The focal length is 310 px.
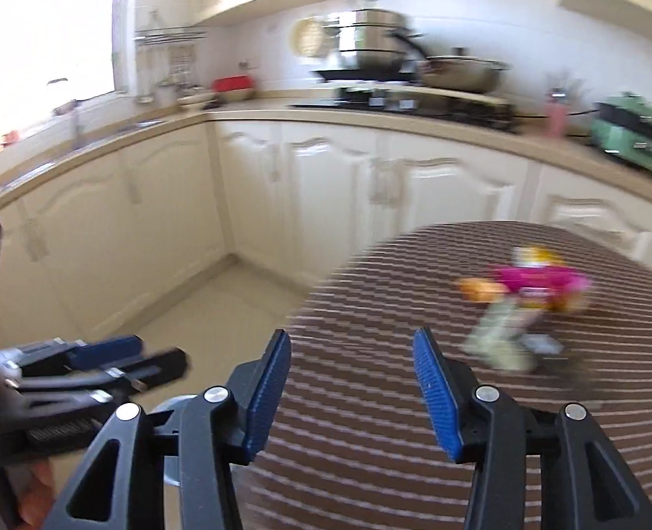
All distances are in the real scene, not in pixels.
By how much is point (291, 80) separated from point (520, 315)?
5.427 feet

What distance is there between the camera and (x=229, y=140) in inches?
44.89

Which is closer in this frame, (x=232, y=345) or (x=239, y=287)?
(x=232, y=345)

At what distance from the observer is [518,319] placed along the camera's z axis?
8.74 inches

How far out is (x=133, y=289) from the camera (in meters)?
1.107

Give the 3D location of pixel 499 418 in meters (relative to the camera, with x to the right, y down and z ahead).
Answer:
(0.043, 0.039, 0.063)

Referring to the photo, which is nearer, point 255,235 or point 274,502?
point 274,502

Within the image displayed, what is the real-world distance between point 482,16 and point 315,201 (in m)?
0.996

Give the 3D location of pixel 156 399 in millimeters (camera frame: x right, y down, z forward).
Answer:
(-602, 469, 902)

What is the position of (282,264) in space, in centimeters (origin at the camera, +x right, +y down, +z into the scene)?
(-18.7, -0.3, 132.2)

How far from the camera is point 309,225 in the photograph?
110.5cm

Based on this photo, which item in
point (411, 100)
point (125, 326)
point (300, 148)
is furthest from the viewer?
point (125, 326)

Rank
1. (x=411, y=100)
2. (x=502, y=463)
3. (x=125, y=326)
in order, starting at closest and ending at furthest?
(x=502, y=463) → (x=411, y=100) → (x=125, y=326)

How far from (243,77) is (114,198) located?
1.082m

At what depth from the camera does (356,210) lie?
95.2 centimetres

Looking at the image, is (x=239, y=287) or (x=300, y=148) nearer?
(x=300, y=148)

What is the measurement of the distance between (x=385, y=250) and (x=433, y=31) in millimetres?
1154

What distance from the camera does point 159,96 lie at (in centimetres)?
136.3

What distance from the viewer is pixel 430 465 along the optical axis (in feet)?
0.482

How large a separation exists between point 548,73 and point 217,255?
1644mm

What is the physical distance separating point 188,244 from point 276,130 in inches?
25.59

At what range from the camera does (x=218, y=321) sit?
1236 millimetres

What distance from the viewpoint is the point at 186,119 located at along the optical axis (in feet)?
3.460
